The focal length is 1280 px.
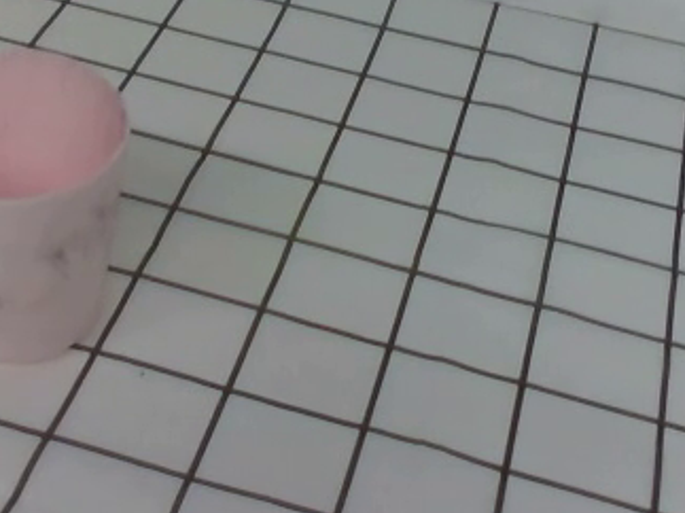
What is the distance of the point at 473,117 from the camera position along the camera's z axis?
0.553 meters

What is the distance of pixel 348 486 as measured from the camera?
41.0cm

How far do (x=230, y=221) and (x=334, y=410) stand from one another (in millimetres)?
95

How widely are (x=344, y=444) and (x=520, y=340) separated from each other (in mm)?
84

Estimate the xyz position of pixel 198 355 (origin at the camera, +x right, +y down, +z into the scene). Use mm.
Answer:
(-49, 34, 438)

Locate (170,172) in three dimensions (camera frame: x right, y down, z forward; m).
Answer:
(-0.067, -0.033, 0.501)

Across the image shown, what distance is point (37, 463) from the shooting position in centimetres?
39.9

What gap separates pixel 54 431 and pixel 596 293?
208 mm

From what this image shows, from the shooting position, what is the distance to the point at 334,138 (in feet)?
1.739

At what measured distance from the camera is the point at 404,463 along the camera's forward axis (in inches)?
16.51

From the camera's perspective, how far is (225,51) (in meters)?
0.561

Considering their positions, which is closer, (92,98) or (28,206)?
(28,206)

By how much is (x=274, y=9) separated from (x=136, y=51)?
0.238 feet

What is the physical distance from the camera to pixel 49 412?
0.413 meters

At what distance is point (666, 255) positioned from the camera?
50.9 centimetres

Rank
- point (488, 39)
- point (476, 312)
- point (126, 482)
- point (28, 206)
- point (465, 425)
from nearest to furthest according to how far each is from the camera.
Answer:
point (28, 206) < point (126, 482) < point (465, 425) < point (476, 312) < point (488, 39)

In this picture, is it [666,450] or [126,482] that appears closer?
[126,482]

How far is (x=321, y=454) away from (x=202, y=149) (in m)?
0.153

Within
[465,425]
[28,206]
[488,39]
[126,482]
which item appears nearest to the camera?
[28,206]

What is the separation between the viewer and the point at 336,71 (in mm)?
562

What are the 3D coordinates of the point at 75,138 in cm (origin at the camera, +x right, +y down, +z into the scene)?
(-8.8, -3.9, 41.8)

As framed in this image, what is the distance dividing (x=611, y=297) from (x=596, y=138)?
9.4cm

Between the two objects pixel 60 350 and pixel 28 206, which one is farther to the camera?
pixel 60 350
